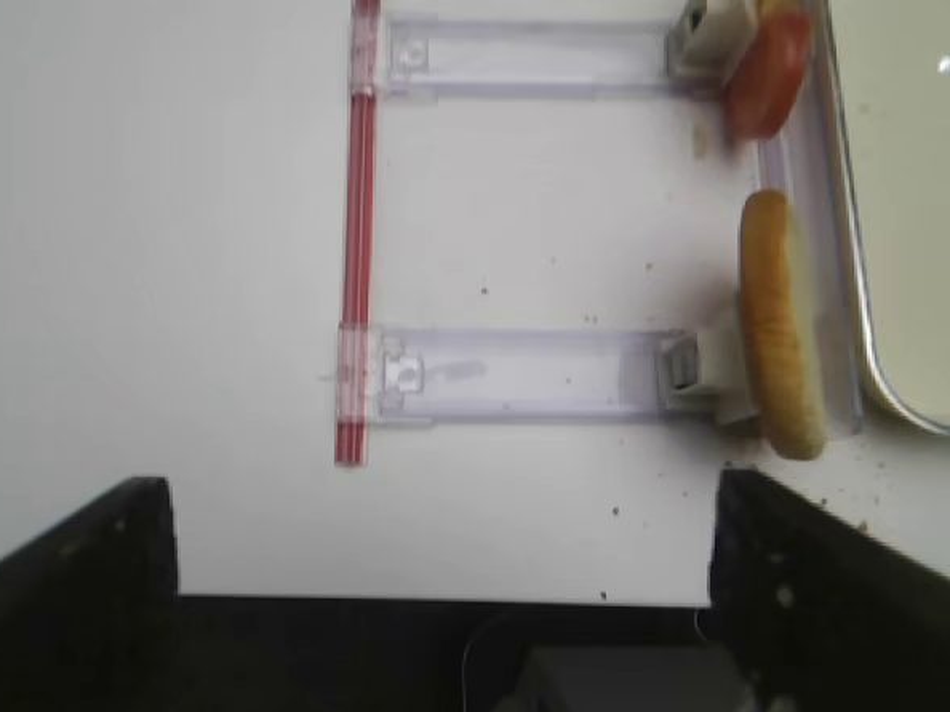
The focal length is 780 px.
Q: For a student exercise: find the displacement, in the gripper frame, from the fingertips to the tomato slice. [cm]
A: Right 11.5cm, up 5.4cm and forward 18.9cm
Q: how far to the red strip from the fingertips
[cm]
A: Around 17.7cm
